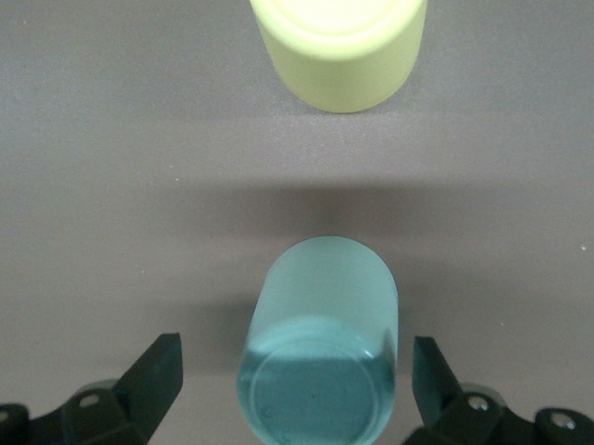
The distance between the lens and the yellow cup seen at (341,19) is 11.6 centimeters.
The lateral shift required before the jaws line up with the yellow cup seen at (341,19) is 1.5 centimeters right.
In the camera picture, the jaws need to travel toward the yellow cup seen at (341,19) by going up.
